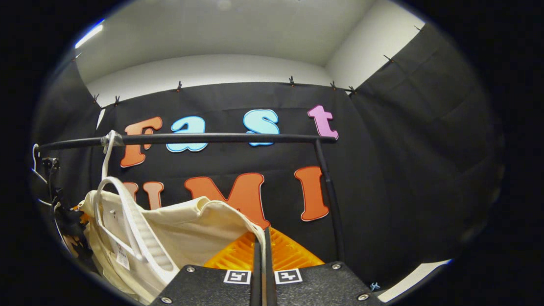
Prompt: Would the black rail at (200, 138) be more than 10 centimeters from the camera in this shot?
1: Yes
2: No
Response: 1

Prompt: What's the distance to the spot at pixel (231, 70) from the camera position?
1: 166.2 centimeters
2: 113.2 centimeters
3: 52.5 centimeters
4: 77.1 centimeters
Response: 1

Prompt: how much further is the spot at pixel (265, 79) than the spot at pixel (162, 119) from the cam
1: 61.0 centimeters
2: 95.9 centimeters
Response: 2

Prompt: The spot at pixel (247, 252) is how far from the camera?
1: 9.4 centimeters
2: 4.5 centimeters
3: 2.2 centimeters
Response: 1

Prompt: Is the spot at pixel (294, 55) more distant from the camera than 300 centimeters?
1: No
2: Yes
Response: 1

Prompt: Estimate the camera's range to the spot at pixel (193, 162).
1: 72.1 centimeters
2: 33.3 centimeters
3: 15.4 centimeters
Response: 1

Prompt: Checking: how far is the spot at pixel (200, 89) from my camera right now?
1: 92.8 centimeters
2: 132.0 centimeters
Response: 1

